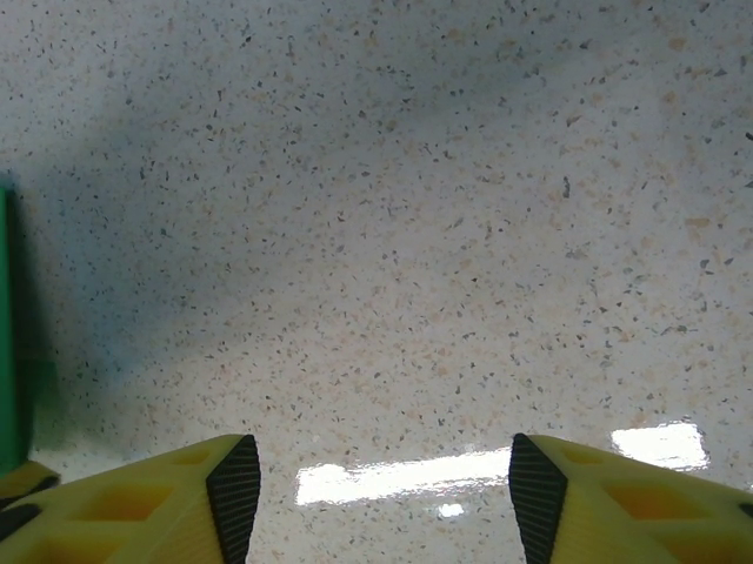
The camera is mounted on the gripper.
Input: Does the paper at (6,329) lie left or right of the jaws?
Output: left
Input: Tool tip moves 4.6 inches along its heading. Still short of the paper at (6,329) afterwards? (Y/N)
Output: Y
